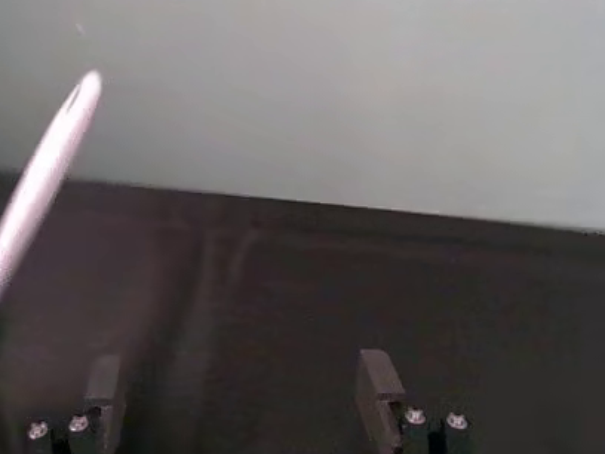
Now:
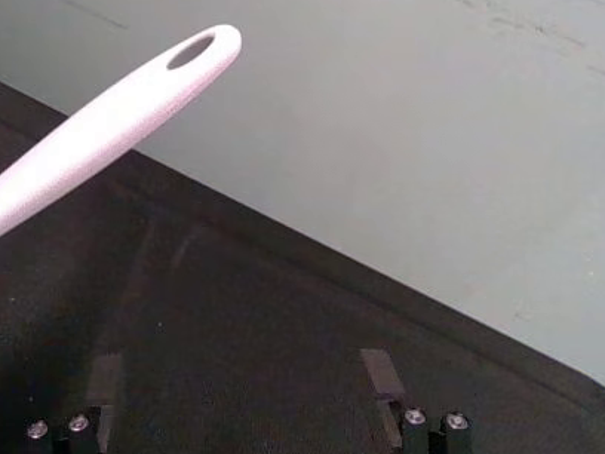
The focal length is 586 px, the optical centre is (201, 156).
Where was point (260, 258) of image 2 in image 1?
[311, 241]
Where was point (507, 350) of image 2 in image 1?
[582, 243]
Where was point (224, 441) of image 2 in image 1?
[307, 399]
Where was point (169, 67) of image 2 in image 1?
[67, 123]
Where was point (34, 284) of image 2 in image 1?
[120, 322]
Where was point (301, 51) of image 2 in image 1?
[322, 46]
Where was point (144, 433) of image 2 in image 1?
[235, 411]
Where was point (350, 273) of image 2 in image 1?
[401, 225]
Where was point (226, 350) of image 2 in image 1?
[293, 326]
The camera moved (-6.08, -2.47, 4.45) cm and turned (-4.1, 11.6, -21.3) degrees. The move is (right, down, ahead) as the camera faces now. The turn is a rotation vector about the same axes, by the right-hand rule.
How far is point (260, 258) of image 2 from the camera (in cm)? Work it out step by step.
Same point in image 1: (311, 241)
Lens distortion: small
Without the rotation = (311, 241) rotated by (4.1, -11.6, 21.3) degrees = (163, 210)
Shift in x = 163 - 260 = -97 px
Pixels from centre = 163 - 201 = -38 px
Depth = (focal length * move right - pixels from centre * move ahead) / shift = (586 * (-6.08) - (-38) * 4.45) / (-97) = (-3562.88 - (-169.1)) / (-97) = -3393.78 / (-97) = 35.0 cm
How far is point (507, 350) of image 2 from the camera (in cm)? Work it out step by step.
Same point in image 1: (582, 243)
Lens distortion: small
Without the rotation = (582, 243) rotated by (4.1, -11.6, 21.3) degrees = (387, 293)
Shift in x = 387 - 507 = -120 px
Pixels from centre = 387 - 201 = 186 px
Depth = (focal length * move right - pixels from centre * move ahead) / shift = (586 * (-6.08) - 186 * 4.45) / (-120) = (-3562.88 - 827.7) / (-120) = -4390.58 / (-120) = 36.6 cm
